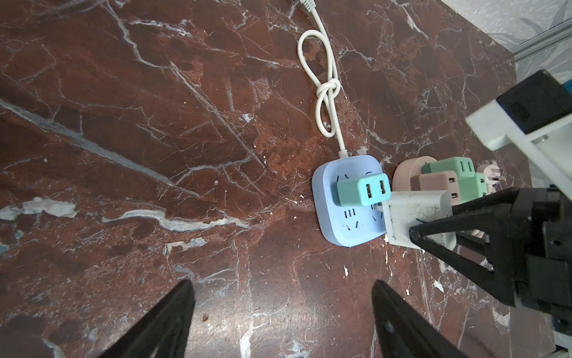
Operator: Please tell me the depth of the strip at (340,226) as seen from the camera. Tell me briefly.
Robot: The strip at (340,226) sits about 23 centimetres away.
Operator: Is the strip at (340,226) left or right of the gripper, and by how much? Tell me briefly.
Robot: That's 7 centimetres to the right.
Operator: Looking down the gripper's axis, how far ahead of the tips is the white plug at (414,217)? Tell me briefly.
Robot: The white plug at (414,217): 11 centimetres.
